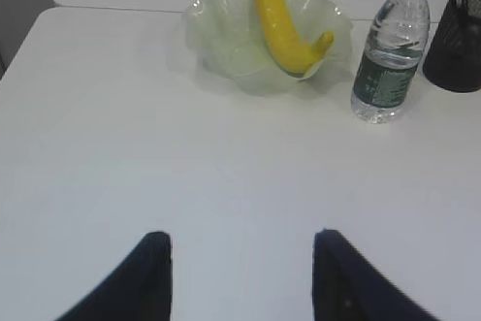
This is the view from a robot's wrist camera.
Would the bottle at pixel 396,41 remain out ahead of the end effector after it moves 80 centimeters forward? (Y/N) N
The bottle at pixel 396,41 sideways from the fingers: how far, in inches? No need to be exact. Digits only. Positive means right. 6
